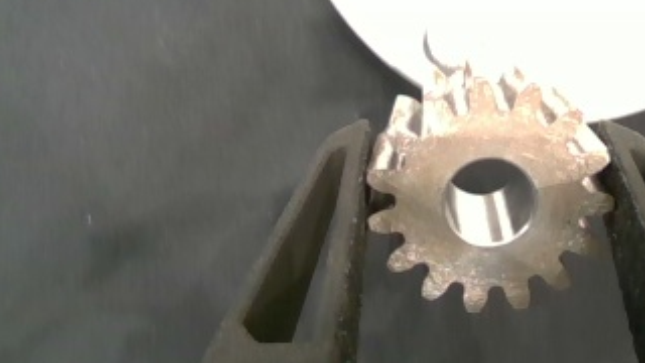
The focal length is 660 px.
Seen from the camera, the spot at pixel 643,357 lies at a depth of 3.5in.
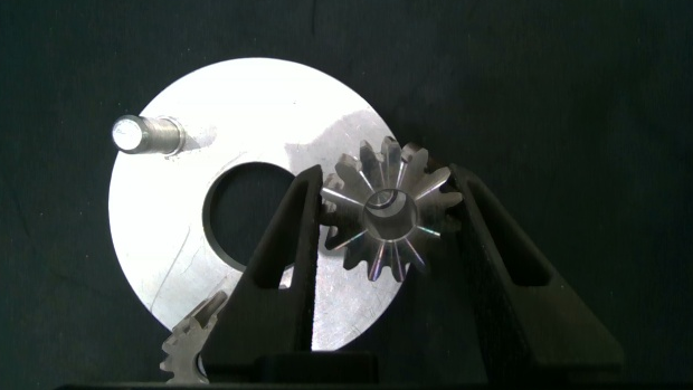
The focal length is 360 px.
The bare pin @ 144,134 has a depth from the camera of 5.3in.
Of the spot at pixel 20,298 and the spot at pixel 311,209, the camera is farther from the spot at pixel 20,298.
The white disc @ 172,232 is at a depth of 6.5in.
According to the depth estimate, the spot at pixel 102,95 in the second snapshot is 6.4in from the camera.
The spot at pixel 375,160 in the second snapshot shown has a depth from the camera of 4.1in.
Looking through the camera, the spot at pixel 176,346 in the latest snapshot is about 5.6in away.
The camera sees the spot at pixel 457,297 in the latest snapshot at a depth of 6.5in.
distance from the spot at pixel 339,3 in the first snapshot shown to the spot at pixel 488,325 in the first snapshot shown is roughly 4.0in
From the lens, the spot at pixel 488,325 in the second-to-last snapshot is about 7.5in away.
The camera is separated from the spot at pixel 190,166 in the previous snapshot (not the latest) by 7.8in.
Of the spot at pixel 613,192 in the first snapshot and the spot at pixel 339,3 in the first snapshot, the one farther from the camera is the spot at pixel 339,3 in the first snapshot.
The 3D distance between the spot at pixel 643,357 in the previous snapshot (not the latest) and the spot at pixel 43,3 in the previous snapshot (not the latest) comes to 7.1in.
